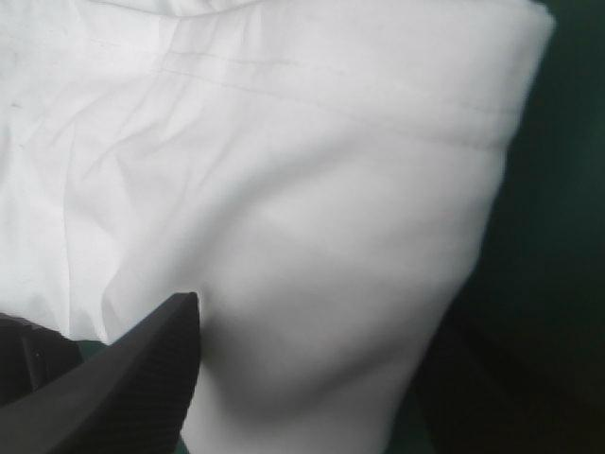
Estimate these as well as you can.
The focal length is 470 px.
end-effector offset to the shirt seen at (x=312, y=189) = 0.1 cm to the right, 4.1 cm up, 0.8 cm back
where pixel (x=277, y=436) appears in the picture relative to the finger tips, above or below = below
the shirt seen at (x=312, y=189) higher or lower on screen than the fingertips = higher
